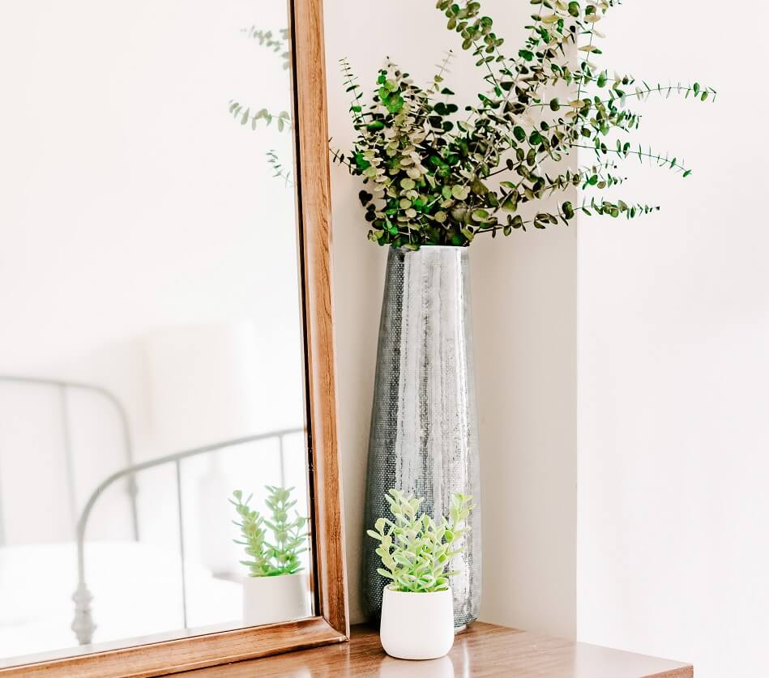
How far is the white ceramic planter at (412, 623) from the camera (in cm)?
203.3
